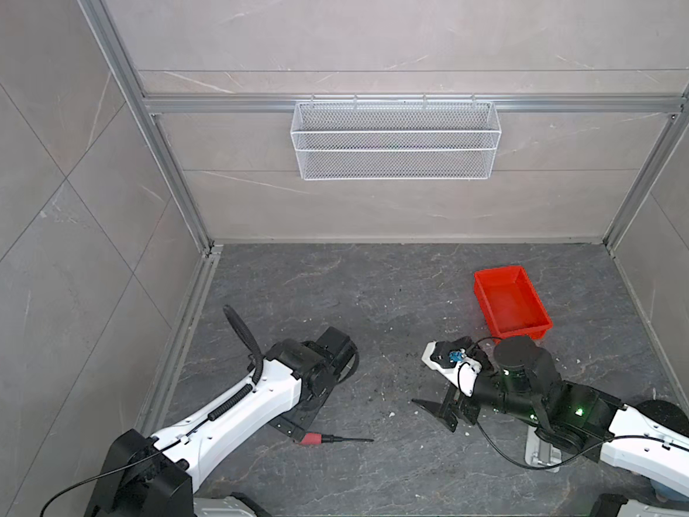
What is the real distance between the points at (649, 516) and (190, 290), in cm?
114.2
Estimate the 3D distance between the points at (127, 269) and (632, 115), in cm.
118.2
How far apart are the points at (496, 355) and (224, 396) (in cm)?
34.4
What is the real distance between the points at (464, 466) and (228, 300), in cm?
70.4
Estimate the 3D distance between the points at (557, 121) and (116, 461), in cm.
103.0
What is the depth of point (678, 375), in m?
1.021
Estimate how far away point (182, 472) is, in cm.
41.7
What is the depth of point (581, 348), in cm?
101.9
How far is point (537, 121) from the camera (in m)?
0.990
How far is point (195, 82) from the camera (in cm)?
91.7
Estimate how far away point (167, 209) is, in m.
1.085
